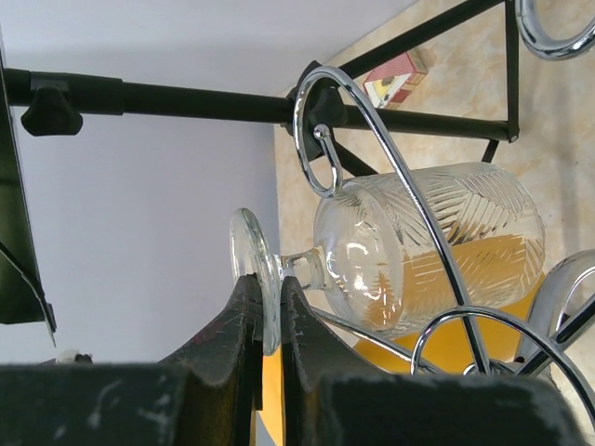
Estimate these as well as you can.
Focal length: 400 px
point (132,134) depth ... 84.2 centimetres.
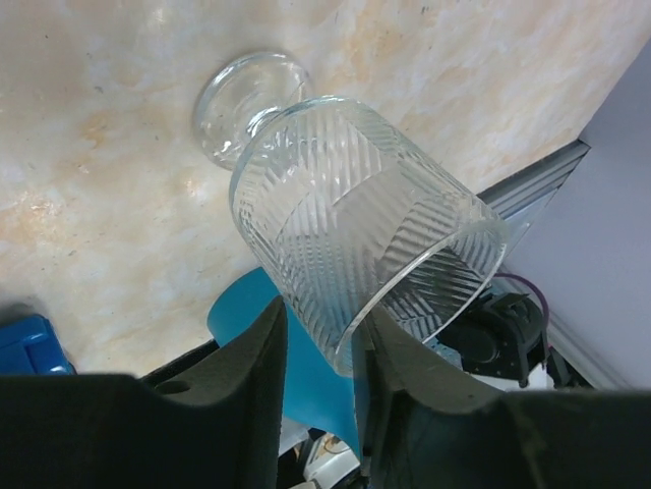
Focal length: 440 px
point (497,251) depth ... 13.2 centimetres.
